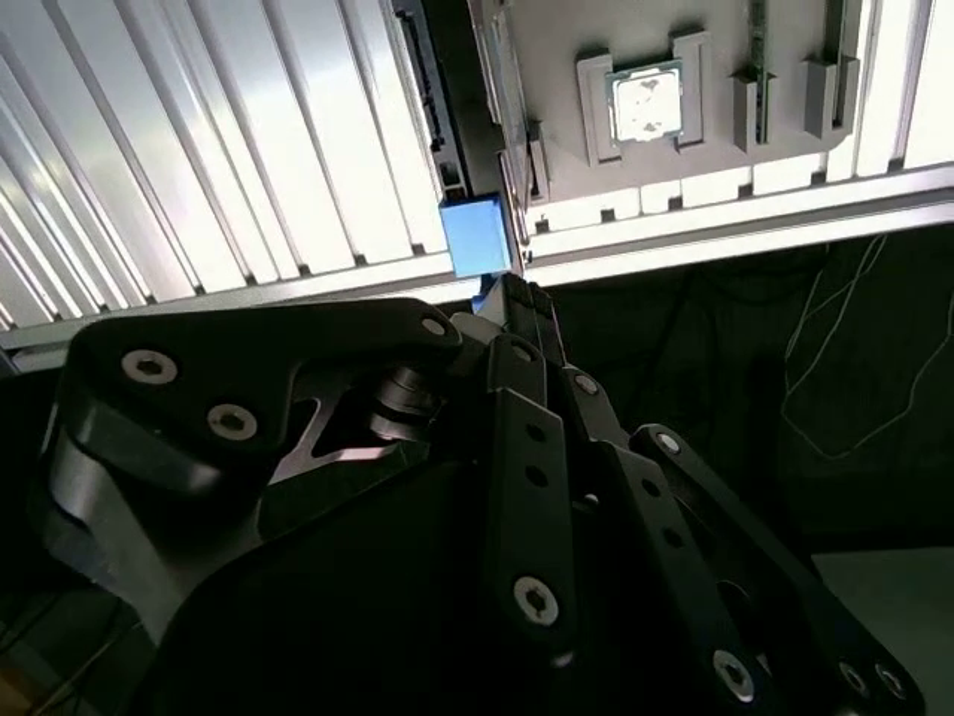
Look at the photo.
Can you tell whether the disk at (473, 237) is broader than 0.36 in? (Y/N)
Y

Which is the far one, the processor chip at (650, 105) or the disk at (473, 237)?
the processor chip

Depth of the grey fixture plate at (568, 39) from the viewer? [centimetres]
29.6 cm

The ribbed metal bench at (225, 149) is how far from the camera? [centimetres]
34.9 cm

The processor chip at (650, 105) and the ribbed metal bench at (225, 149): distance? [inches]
9.6 in

